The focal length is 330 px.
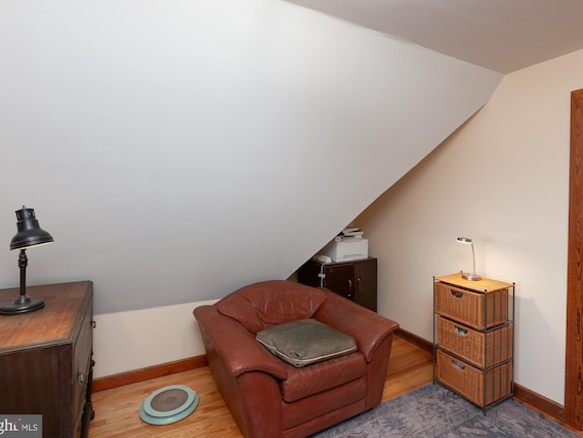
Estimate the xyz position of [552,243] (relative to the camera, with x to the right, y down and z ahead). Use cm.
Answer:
(170, 16, 213)

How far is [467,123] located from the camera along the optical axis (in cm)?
265

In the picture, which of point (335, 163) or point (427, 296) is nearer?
point (335, 163)

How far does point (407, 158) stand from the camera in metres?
2.48

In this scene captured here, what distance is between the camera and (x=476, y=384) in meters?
2.19

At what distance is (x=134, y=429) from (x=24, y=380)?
1.17 meters

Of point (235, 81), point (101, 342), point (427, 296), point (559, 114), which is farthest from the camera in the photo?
point (427, 296)

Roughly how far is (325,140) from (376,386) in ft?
5.37

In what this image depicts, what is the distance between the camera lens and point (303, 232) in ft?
8.87

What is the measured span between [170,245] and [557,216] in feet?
8.36

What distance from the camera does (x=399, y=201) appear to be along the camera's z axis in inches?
134

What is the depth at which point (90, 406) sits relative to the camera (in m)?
2.10

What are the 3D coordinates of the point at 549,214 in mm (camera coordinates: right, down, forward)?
(1688, -27, 2134)

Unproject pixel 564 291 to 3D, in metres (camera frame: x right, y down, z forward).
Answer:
(1.74, 0.46, 2.08)

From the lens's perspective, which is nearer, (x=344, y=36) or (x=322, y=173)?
(x=344, y=36)

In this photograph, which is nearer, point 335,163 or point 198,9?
point 198,9

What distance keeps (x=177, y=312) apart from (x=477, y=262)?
2475 millimetres

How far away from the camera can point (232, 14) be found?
1408 mm

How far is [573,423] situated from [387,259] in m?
1.88

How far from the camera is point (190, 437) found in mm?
2039

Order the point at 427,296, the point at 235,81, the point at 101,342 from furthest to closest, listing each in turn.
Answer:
the point at 427,296 > the point at 101,342 > the point at 235,81

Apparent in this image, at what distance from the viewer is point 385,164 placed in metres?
2.44

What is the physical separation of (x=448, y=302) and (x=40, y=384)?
235cm
